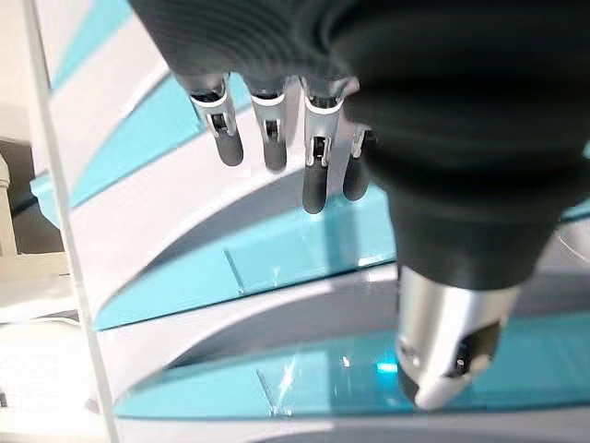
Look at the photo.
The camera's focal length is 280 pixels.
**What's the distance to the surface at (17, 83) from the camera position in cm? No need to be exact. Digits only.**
77

